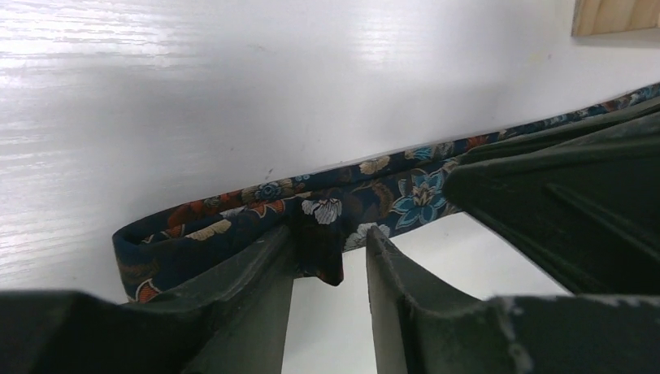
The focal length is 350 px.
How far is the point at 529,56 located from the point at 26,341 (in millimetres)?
276

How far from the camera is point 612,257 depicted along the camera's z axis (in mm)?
105

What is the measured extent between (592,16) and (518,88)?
0.255 feet

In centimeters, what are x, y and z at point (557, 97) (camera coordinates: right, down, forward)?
(17.1, -6.7, 25.8)

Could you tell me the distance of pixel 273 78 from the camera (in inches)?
5.81

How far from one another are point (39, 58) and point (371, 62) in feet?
0.415

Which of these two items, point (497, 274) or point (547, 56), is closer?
point (547, 56)

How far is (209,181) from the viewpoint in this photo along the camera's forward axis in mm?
143

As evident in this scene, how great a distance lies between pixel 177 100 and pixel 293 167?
2.14 inches

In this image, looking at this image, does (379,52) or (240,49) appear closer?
(240,49)

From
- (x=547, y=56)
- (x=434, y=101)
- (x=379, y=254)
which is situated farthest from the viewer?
(x=547, y=56)

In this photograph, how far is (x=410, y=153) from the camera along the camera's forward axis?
0.187 m

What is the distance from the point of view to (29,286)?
0.393 ft

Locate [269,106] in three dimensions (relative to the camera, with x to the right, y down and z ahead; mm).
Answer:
(-25, -34, 149)

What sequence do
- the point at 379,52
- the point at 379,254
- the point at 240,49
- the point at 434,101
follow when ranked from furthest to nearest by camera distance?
the point at 434,101 → the point at 379,52 → the point at 240,49 → the point at 379,254

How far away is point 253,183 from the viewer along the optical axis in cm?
15.2

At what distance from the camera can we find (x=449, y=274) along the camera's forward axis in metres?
0.236

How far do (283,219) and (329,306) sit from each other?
71 mm

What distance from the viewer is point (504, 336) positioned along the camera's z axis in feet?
0.099

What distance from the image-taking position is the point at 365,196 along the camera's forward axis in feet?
0.536

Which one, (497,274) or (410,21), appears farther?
(497,274)

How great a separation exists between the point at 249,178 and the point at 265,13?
6.6cm

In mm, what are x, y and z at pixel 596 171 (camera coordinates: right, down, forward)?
(80, -5, 103)
